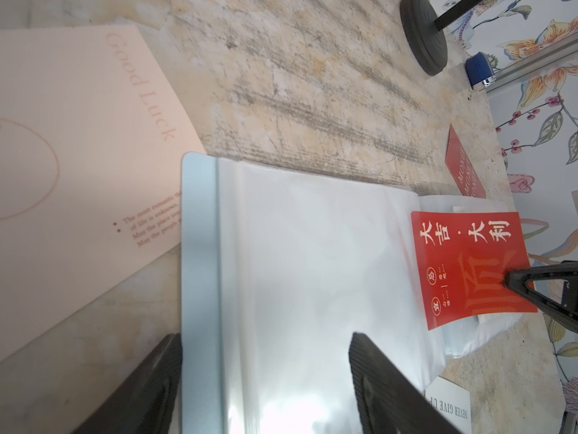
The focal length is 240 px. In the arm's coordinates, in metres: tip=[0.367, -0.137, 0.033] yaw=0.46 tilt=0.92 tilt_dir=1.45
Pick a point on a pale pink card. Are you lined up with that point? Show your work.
Pale pink card: at (60, 134)
Where the gripper would land, going straight down: (244, 340)
Gap right in the picture ~ -0.077 m
Gap up in the picture ~ 0.073 m
Picture right, in the arm's axes = (cos(yaw), sin(yaw)) = (cos(0.46), sin(0.46)) = (0.896, 0.444)
Picture up, in the arm's axes = (-sin(yaw), cos(yaw)) = (-0.444, 0.896)
Move = gap right * picture right + gap up * picture up = -0.077 * (0.896, 0.444) + 0.073 * (-0.444, 0.896) = (-0.101, 0.031) m
Goal = tip + move = (0.367, -0.137) + (-0.101, 0.031) = (0.266, -0.106) m
Distance to move = sqrt((-0.101)**2 + 0.031**2) = 0.106 m
Lined up (within 0.02 m)? 0.106 >= 0.02, so no
